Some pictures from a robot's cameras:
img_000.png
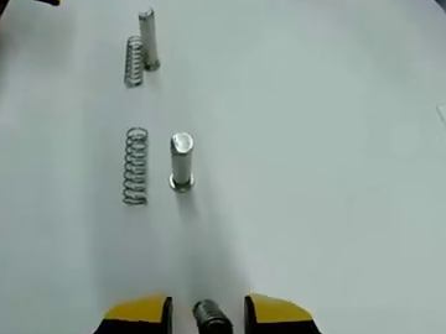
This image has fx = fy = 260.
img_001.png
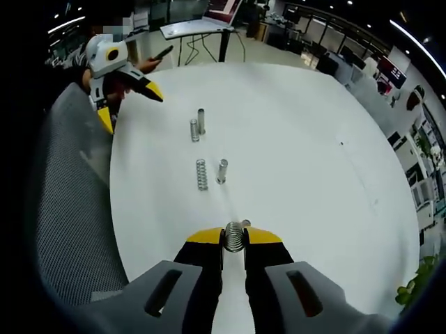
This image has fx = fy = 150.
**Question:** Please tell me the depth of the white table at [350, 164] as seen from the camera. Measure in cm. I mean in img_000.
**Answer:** 20.8

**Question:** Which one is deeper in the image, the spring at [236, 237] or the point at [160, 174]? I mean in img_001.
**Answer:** point at [160, 174]

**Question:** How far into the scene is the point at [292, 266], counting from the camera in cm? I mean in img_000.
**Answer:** 16.8

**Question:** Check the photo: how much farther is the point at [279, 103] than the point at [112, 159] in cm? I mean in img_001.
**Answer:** 14.6

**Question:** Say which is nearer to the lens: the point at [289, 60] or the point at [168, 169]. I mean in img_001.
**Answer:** point at [168, 169]

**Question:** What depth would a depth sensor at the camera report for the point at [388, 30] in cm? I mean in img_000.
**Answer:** 33.2

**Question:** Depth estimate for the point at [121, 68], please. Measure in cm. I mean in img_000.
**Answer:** 21.1

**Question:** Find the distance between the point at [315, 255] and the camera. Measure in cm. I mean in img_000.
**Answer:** 17.3

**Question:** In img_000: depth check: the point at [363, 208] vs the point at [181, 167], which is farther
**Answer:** point at [363, 208]

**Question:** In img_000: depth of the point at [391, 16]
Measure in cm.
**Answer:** 36.4

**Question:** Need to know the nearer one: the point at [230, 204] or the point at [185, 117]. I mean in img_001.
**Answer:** point at [230, 204]

